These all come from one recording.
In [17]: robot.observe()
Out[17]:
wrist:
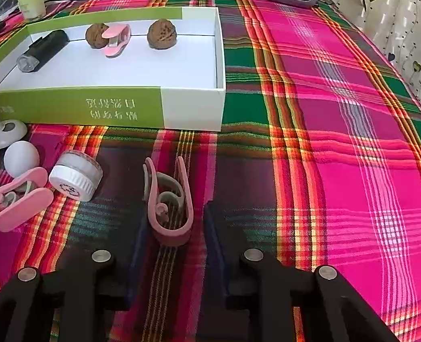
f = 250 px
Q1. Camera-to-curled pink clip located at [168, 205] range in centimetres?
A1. 12.4 cm

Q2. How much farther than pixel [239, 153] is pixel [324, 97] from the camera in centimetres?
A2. 3.9 cm

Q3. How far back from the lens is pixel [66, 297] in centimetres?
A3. 5.5 cm

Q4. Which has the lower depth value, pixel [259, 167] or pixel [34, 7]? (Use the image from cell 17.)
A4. pixel [259, 167]

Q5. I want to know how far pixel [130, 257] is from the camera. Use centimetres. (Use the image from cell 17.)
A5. 7.8 cm

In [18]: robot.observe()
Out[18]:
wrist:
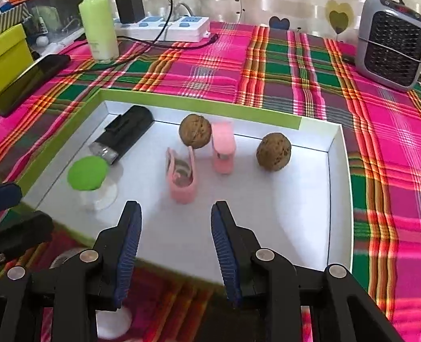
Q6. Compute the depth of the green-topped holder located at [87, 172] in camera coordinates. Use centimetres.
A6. 16.6 cm

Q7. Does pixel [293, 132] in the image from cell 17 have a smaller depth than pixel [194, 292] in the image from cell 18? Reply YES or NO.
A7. NO

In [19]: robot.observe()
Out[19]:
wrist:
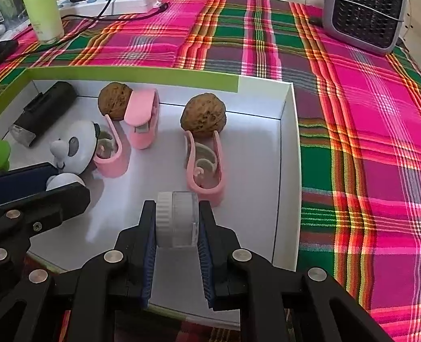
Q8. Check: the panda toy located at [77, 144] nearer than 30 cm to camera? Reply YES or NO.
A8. YES

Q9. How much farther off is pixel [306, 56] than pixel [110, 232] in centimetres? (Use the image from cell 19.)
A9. 11.3 cm

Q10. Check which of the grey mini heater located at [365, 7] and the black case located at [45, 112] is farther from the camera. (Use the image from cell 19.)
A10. the grey mini heater

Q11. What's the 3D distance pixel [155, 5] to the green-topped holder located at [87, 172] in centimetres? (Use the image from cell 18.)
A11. 51.8 cm

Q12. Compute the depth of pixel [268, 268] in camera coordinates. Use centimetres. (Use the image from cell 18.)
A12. 7.5 cm

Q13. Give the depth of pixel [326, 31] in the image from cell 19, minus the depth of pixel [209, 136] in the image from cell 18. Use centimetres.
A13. 7.4 cm

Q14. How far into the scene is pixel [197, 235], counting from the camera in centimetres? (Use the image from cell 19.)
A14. 10.7 cm

